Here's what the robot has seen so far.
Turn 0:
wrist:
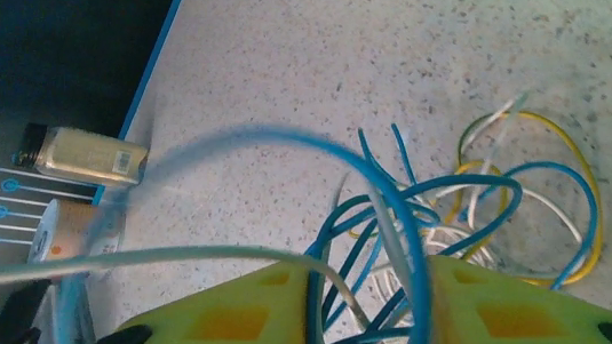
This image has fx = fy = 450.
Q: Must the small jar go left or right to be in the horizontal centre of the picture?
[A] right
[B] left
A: A
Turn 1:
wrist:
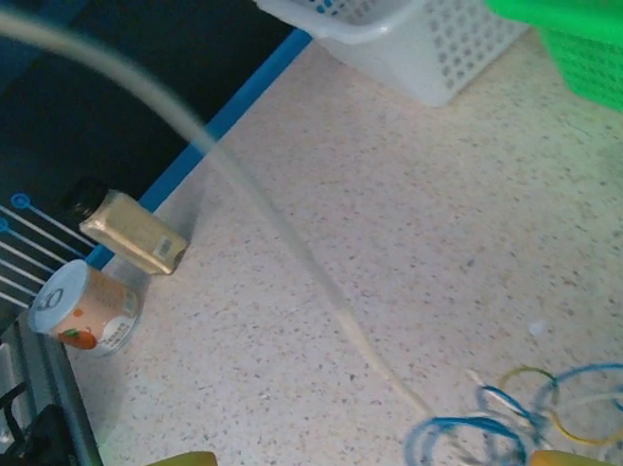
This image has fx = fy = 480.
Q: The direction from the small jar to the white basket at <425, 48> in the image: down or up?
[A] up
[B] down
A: A
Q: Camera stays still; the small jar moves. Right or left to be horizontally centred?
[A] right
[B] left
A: A
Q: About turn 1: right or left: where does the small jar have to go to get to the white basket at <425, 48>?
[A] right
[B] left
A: A
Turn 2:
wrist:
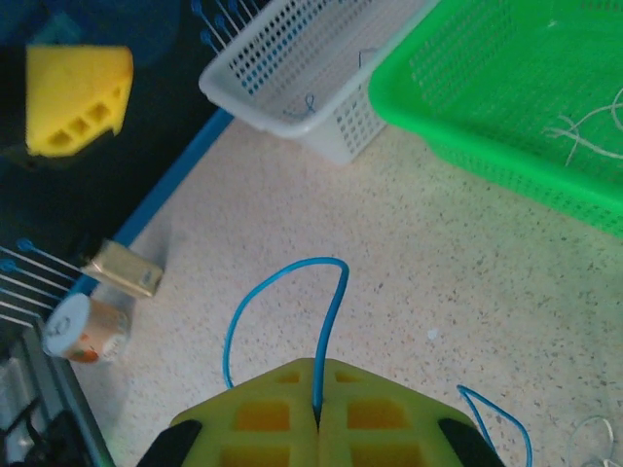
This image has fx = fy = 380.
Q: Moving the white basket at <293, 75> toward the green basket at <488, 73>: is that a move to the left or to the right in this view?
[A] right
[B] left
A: A
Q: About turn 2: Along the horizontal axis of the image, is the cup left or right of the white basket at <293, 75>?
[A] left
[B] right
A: A
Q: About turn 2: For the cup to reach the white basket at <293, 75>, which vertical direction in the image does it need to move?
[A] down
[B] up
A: B
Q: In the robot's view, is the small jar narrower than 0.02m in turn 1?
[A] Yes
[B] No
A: B
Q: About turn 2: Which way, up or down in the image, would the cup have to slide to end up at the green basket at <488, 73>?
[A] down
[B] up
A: B
